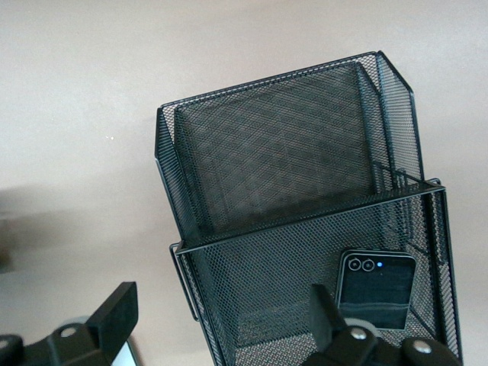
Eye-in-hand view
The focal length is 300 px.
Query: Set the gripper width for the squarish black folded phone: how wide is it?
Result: 0.072 meters
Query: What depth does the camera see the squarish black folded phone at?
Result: 0.291 meters
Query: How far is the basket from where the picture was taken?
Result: 0.401 meters
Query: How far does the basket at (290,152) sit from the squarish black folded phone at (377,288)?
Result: 0.196 meters
